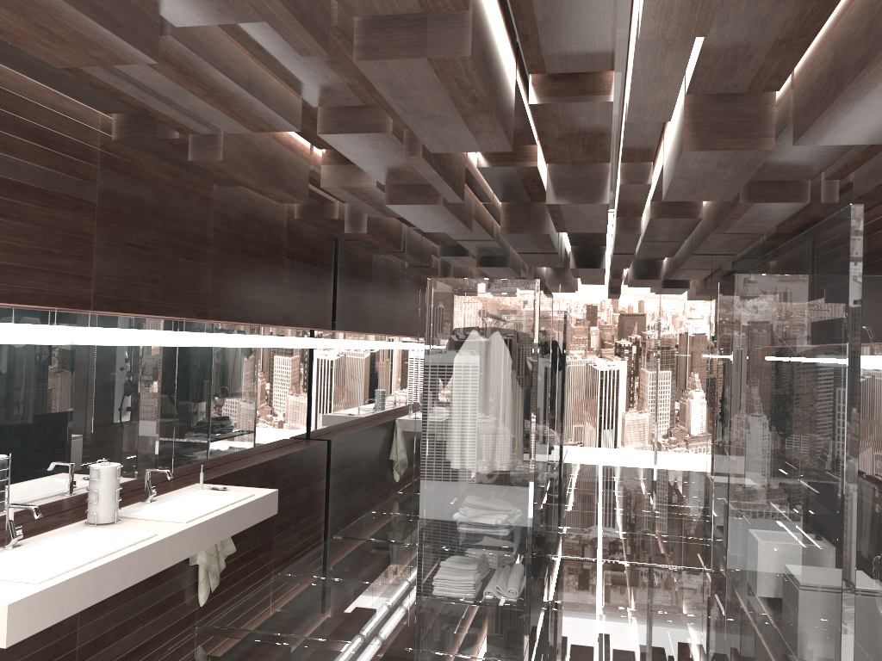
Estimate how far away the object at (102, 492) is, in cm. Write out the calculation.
Edges: (105, 459), (101, 524)
True size ~ 28.2 cm
Size in pixels = sqrt((105 - 101)**2 + (524 - 459)**2) = 65 px
Focal length ~ 760 px
Depth = focal length * true size / size in pixels = 760 * 28.2 / 65 = 329.7 cm
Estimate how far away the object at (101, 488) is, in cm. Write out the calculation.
Edges: (105, 459), (101, 524)
True size ~ 28.4 cm
Size in pixels = sqrt((105 - 101)**2 + (524 - 459)**2) = 65 px
Depth = focal length * true size / size in pixels = 760 * 28.4 / 65 = 332.1 cm
